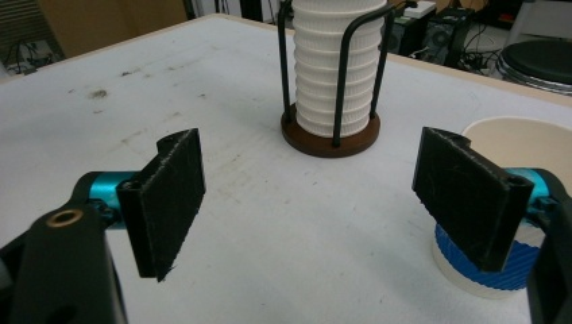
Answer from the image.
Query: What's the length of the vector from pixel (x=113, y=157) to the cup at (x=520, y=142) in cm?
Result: My estimate is 34.8 centimeters.
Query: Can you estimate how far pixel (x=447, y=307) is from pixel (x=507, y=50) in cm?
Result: 110.9 centimeters
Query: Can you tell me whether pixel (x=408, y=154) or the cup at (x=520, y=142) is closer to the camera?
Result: The cup at (x=520, y=142), I think.
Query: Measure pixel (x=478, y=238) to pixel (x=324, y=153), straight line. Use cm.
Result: I get 21.1 centimeters.
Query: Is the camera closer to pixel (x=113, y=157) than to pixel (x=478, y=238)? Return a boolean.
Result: False
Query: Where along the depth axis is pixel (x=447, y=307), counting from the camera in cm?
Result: 18.0 centimeters, roughly.
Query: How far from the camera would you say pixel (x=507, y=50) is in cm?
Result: 96.5 centimeters, roughly.
